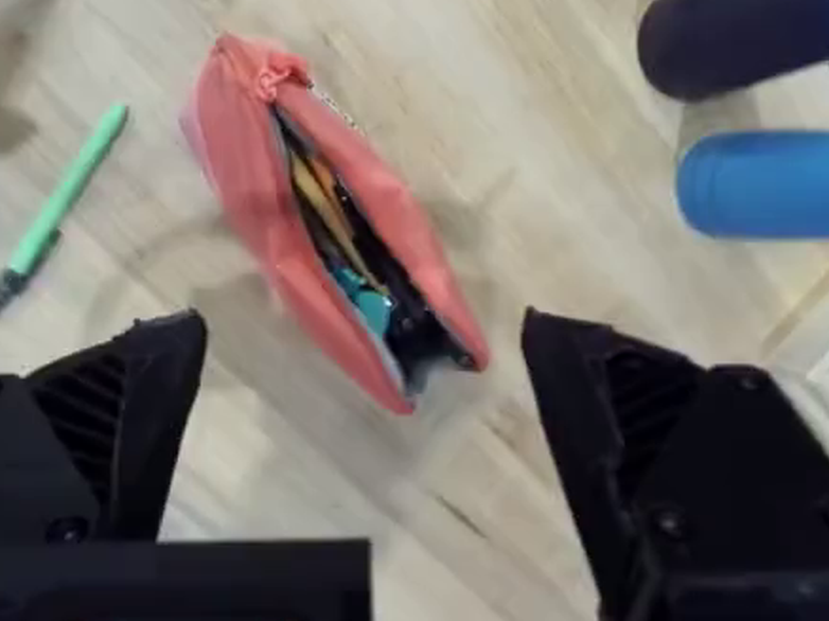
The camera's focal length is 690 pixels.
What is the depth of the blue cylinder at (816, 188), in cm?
39.6
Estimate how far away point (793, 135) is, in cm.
41.4
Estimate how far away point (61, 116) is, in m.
0.396
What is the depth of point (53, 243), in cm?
40.3
